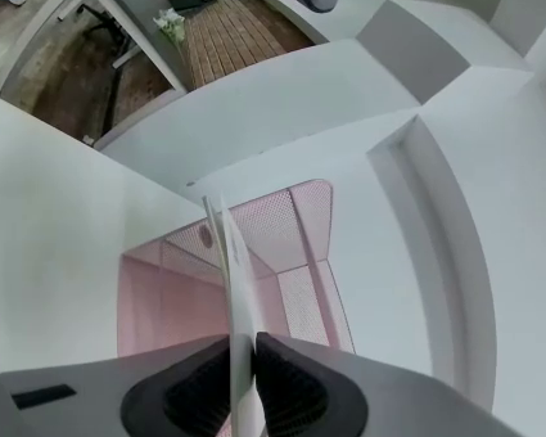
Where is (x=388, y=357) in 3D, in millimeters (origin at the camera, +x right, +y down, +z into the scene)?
(392, 441, 501)

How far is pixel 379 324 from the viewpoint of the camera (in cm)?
53.5

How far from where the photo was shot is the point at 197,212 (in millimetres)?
517

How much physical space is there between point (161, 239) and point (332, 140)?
53.6cm

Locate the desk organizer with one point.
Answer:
(171,297)

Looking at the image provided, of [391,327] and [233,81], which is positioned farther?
[233,81]

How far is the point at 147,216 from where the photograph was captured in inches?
12.13

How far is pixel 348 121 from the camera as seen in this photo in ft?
1.67

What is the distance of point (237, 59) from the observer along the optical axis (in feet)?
3.09

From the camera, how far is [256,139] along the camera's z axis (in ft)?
1.77

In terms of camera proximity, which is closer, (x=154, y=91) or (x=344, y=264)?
(x=344, y=264)

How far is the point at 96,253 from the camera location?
0.611ft

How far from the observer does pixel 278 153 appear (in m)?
0.55

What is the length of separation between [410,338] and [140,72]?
2236 millimetres

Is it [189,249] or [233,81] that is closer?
[189,249]

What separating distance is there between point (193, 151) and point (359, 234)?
0.59m

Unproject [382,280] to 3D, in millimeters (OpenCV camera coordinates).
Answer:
(353, 191, 568)

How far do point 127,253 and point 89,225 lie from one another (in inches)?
2.59
